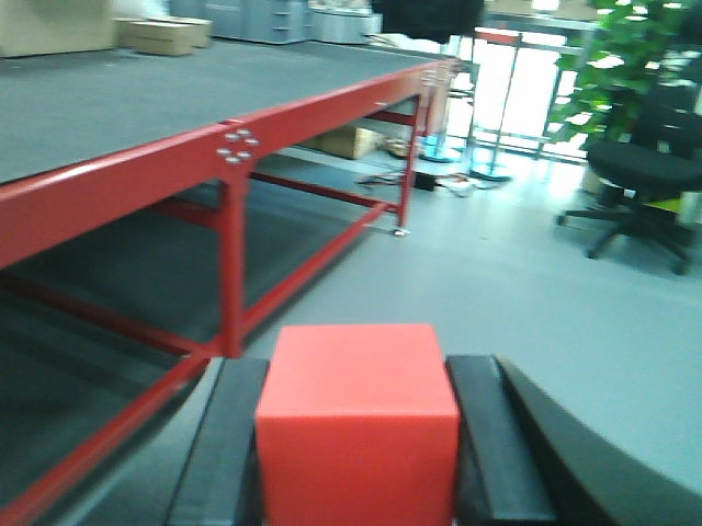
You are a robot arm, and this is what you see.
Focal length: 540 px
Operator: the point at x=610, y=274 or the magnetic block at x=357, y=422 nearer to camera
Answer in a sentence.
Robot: Pretty sure it's the magnetic block at x=357, y=422.
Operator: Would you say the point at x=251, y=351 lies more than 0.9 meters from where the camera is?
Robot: Yep
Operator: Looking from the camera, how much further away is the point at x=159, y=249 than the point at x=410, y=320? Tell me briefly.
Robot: About 0.34 meters further away.
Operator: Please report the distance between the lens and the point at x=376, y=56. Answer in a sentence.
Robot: I'd estimate 2.43 meters.
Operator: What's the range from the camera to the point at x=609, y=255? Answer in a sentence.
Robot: I'd say 2.63 meters.
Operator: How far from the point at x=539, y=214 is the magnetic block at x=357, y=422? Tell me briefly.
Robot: Looks like 3.19 meters.
